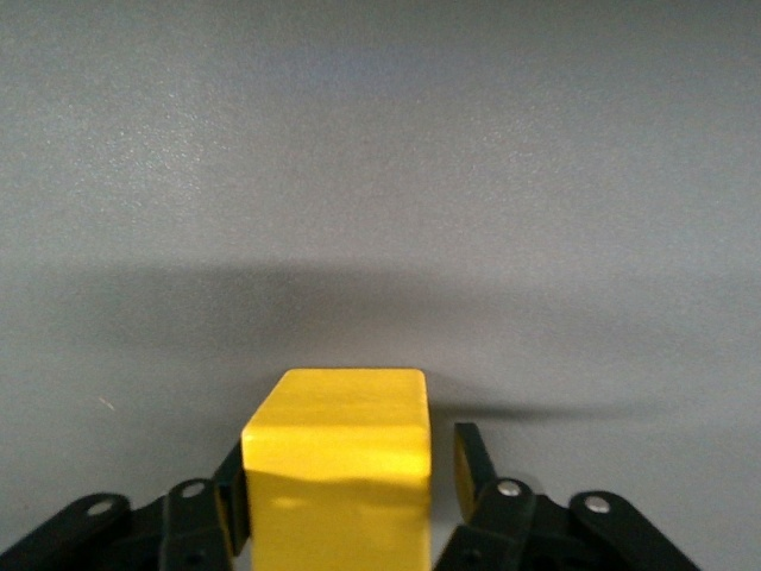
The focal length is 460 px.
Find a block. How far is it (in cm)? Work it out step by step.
Location: (337, 443)
Edges: (245, 469), (429, 469)
Size in pixels = 429 - 245 = 184 px
True size: about 4.6 cm
Distance from the camera = focal length * true size / size in pixels = 460 * 4.6 / 184 = 11.5 cm
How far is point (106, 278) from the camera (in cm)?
16.2
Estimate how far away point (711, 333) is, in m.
0.159
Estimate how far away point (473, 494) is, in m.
0.124
